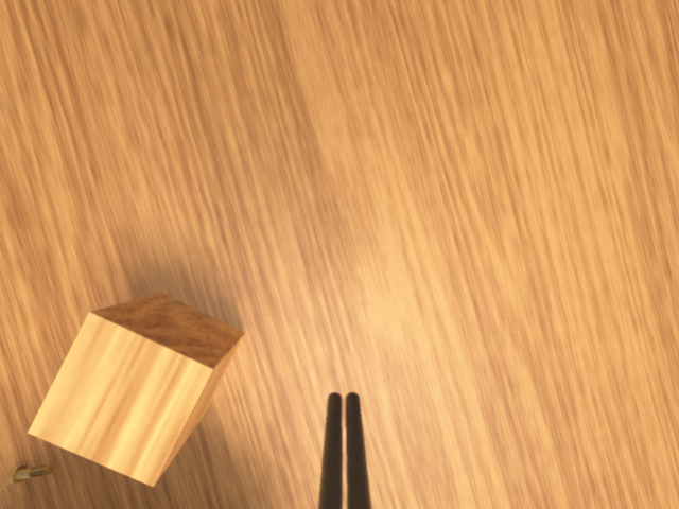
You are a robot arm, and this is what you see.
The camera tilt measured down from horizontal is 86 degrees.
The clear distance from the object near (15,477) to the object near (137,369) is 6cm.
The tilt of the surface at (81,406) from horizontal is 0 degrees.
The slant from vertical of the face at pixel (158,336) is 0 degrees.
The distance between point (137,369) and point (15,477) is 13cm.
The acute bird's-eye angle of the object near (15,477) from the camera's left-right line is 7 degrees.
